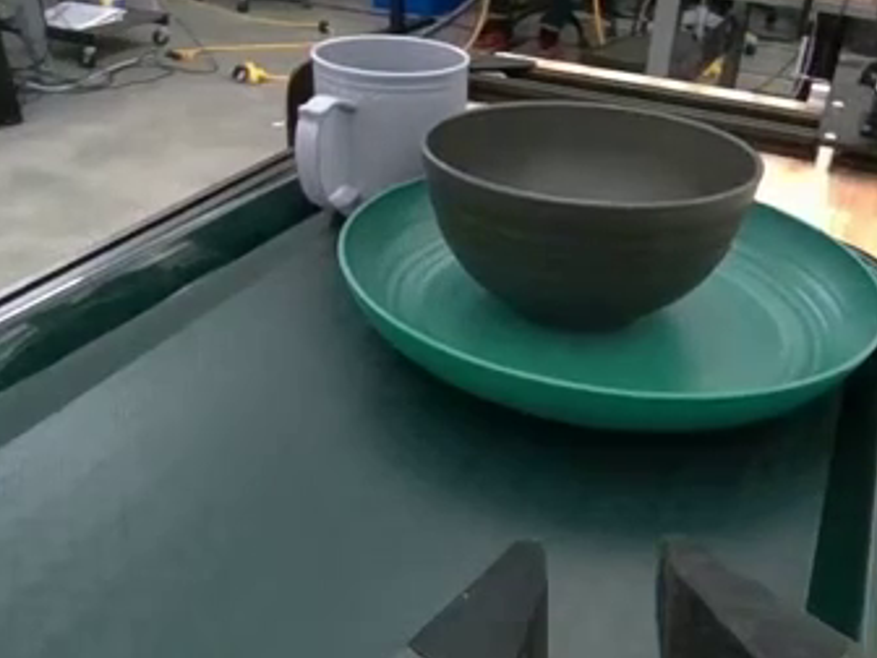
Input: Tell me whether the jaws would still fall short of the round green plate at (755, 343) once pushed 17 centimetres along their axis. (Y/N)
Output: Y
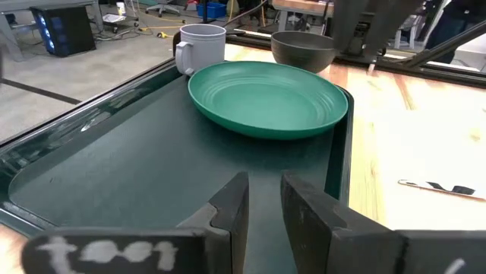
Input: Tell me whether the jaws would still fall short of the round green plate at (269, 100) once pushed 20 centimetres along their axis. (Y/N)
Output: Y
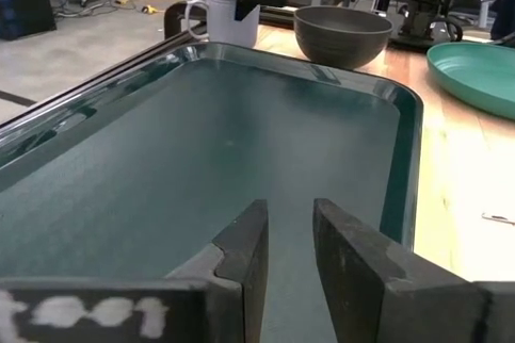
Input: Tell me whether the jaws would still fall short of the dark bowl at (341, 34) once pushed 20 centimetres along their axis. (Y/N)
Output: Y
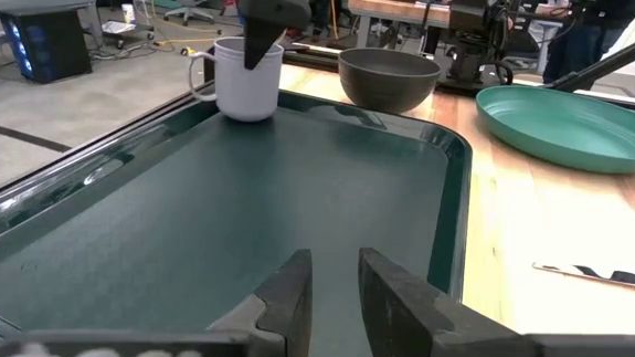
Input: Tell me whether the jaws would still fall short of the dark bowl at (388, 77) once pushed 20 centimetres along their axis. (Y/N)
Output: Y
